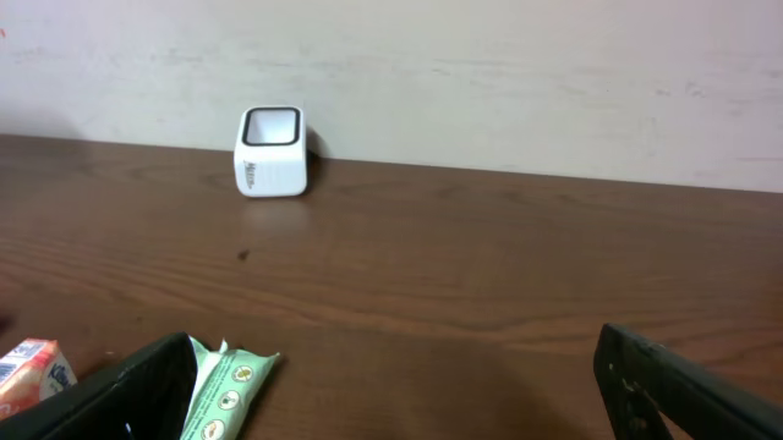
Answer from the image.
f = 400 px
### Would the white barcode scanner mostly fit inside a crop of the image's right half?
no

### For an observer way out past the white barcode scanner and the green packet at (233, 373), facing the camera, which would be the background object, the green packet at (233, 373) or the white barcode scanner?
the green packet

### After a vertical flip (top swapped with bottom), which half of the image would the white barcode scanner be in, left or right?
left

### Would the lens need a longer focus distance for the white barcode scanner than for the green packet at (233, 373)?
yes

